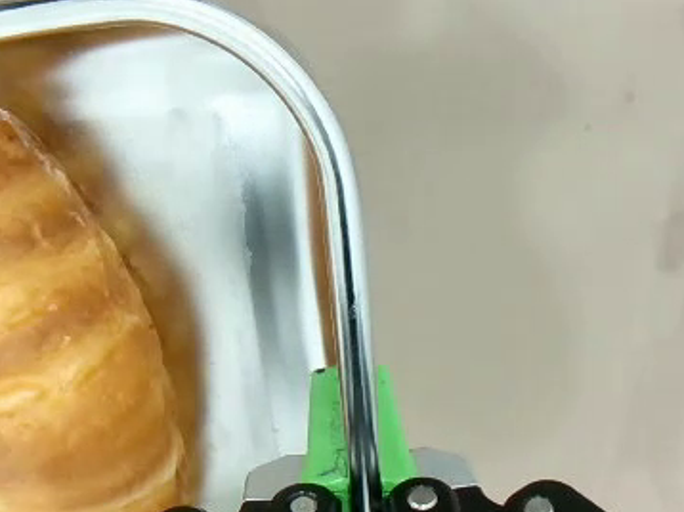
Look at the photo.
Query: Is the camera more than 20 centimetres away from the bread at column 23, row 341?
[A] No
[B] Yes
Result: [A]
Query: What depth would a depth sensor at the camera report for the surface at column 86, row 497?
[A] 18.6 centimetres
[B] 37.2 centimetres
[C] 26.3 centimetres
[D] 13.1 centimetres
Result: [D]
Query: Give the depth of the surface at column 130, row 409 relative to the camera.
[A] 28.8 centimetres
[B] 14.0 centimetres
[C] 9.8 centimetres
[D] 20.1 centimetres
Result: [B]
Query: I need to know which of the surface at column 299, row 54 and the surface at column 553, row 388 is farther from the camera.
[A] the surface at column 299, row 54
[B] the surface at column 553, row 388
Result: [B]
